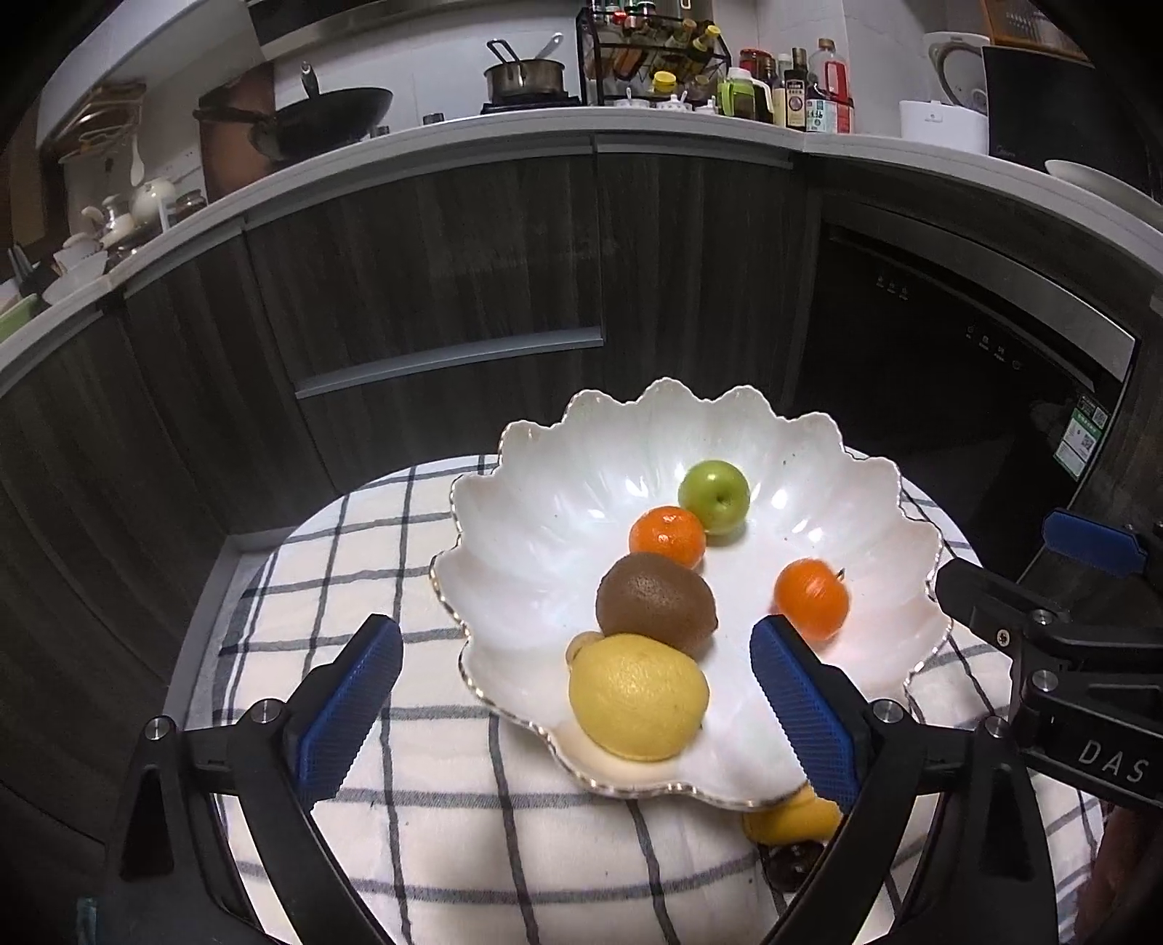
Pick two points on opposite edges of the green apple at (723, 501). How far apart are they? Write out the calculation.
Physical span ≈ 4.9 cm
Edge pixels: (691, 468), (742, 521)
Apparent span = √((742 − 691)² + (521 − 468)²) = 74 px
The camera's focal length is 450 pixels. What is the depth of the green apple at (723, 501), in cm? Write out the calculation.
Depth = focal length × physical span / apparent span = 450 × 4.9 / 74 = 29.8 cm
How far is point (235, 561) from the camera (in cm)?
91.4
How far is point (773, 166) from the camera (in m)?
0.563
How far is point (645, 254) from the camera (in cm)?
66.3
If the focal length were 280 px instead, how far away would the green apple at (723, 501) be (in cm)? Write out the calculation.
Depth = focal length × physical span / apparent span = 280 × 4.9 / 74 = 18.5 cm
